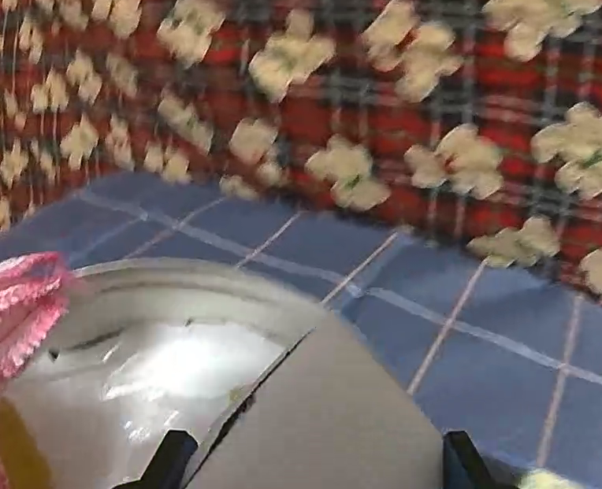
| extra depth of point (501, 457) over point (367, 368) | 13 cm |
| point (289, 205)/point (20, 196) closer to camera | point (289, 205) |
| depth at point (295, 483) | 9 cm |
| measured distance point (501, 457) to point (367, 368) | 19 cm |
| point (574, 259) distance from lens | 35 cm |
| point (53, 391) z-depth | 26 cm |
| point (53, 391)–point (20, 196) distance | 61 cm |
